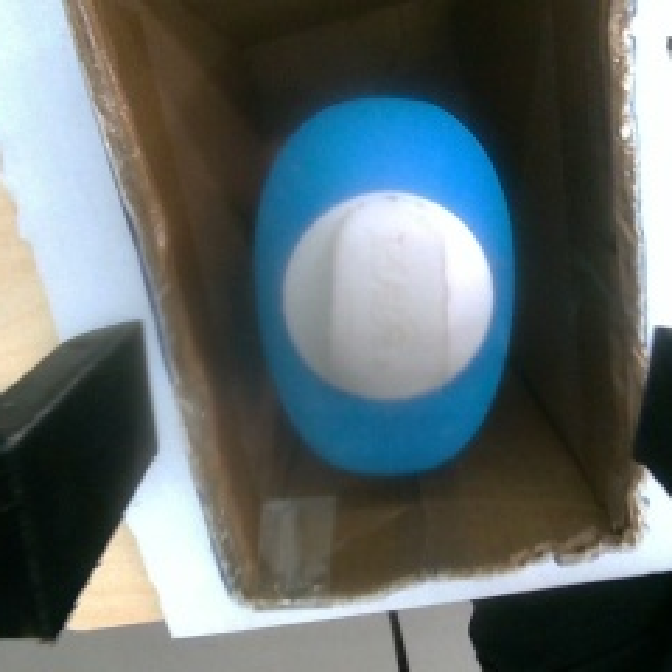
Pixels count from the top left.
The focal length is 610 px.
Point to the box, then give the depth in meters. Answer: (186, 337), 0.13 m
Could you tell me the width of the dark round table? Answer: not visible
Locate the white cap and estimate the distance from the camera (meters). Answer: (387, 295), 0.09 m
